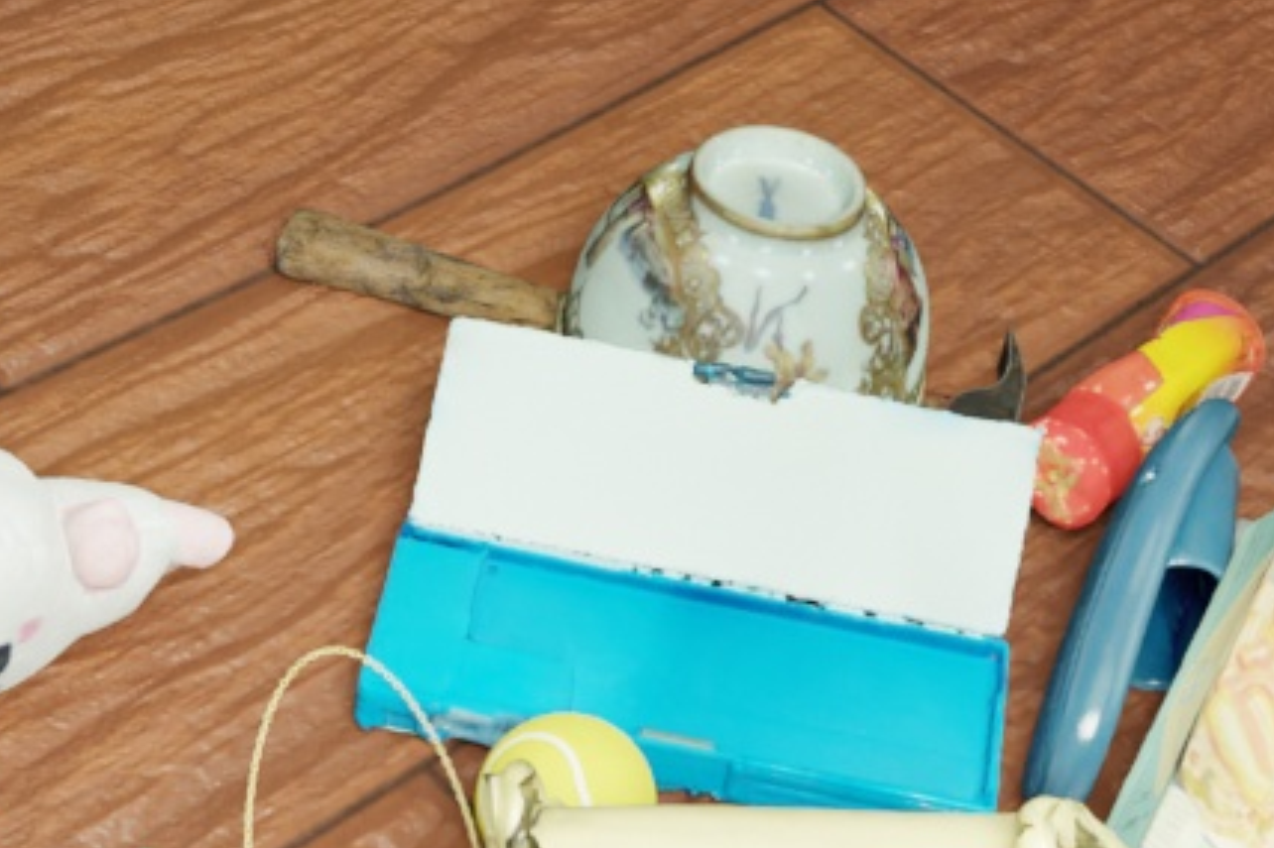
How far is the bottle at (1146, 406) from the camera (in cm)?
115.9
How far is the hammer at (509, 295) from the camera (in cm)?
118.8
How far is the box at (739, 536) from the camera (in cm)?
106.5
